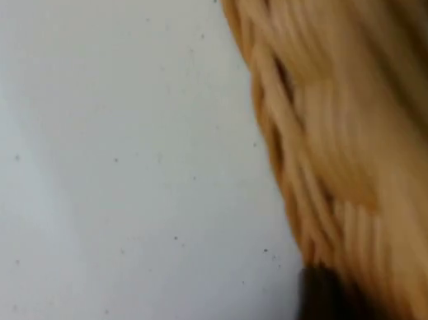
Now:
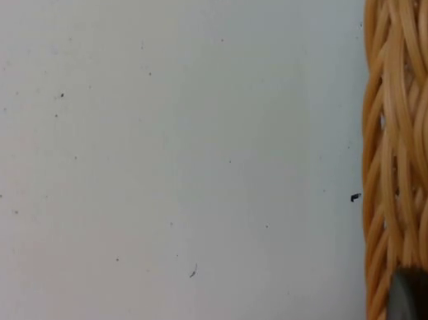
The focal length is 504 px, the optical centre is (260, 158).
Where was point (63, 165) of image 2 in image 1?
out of view
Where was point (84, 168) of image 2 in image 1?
out of view
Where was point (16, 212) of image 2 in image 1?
out of view
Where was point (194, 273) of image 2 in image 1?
out of view
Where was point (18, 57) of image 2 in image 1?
out of view
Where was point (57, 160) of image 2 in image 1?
out of view
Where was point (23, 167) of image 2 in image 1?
out of view
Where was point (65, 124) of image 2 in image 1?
out of view
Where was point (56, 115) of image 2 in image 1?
out of view
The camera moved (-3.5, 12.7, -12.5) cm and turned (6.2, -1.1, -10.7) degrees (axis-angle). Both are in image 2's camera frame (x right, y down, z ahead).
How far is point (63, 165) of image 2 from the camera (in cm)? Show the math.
In image 1: out of view, so can't triangulate
Depth by eye ≈ 19.2 cm
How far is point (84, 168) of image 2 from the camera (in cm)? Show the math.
In image 1: out of view, so can't triangulate
Depth by eye ≈ 19.7 cm
